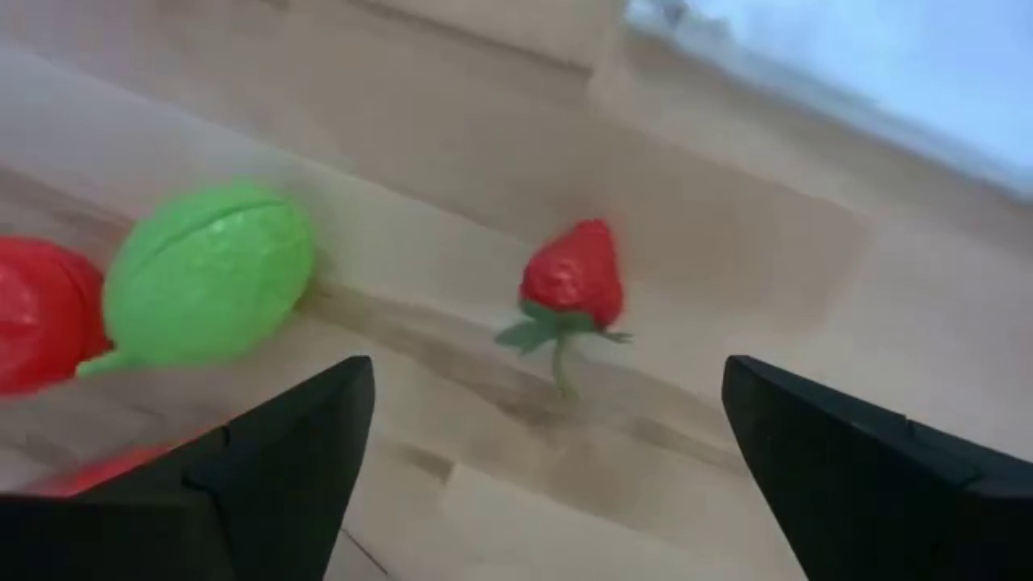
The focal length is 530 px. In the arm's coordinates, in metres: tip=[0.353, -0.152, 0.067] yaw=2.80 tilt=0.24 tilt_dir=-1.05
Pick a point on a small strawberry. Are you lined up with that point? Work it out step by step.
Small strawberry: at (568, 278)
Where the gripper would land: (577, 325)
Offset right in the image ≈ -0.003 m
Offset up in the image ≈ 0.014 m
Image right, in the arm's axes = (cos(yaw), sin(yaw)) = (cos(2.80), sin(2.80)) = (-0.942, 0.335)
Image up, in the arm's axes = (-sin(yaw), cos(yaw)) = (-0.335, -0.942)
Move = offset right · image right + offset up · image up = -0.003 · (-0.942, 0.335) + 0.014 · (-0.335, -0.942) = (-0.002, -0.014) m
Goal = tip + move = (0.353, -0.152) + (-0.002, -0.014) = (0.351, -0.166) m
Length of the move = √((-0.002)² + (-0.014)²) = 0.014 m
Lined up (within 0.02 m)? 0.014 < 0.02, so yes
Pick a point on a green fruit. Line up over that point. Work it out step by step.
Green fruit: at (204, 276)
Where the gripper would land: (577, 325)
Offset right in the image ≈ -0.104 m
Offset up in the image ≈ 0.014 m
Image right, in the arm's axes = (cos(yaw), sin(yaw)) = (cos(2.80), sin(2.80)) = (-0.942, 0.335)
Image up, in the arm's axes = (-sin(yaw), cos(yaw)) = (-0.335, -0.942)
Move = offset right · image right + offset up · image up = -0.104 · (-0.942, 0.335) + 0.014 · (-0.335, -0.942) = (0.093, -0.048) m
Goal = tip + move = (0.353, -0.152) + (0.093, -0.048) = (0.446, -0.200) m
Length of the move = √(0.093² + (-0.048)²) = 0.105 m
Lined up to begin with (within 0.02 m)? 0.105 ≥ 0.02, so no
